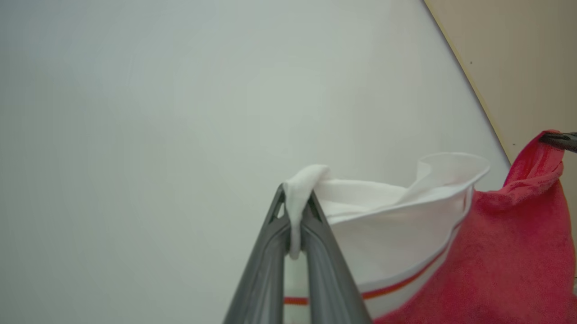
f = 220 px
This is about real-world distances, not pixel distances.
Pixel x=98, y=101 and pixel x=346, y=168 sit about 82 cm from each other.
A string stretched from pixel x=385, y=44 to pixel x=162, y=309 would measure 130 cm.
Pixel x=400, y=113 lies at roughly 95 cm from the camera.
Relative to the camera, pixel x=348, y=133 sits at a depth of 85 cm.
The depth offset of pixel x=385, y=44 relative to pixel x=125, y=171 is 40 cm.
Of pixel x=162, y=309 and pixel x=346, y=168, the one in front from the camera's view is pixel x=162, y=309.
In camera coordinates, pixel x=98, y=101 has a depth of 63 cm.
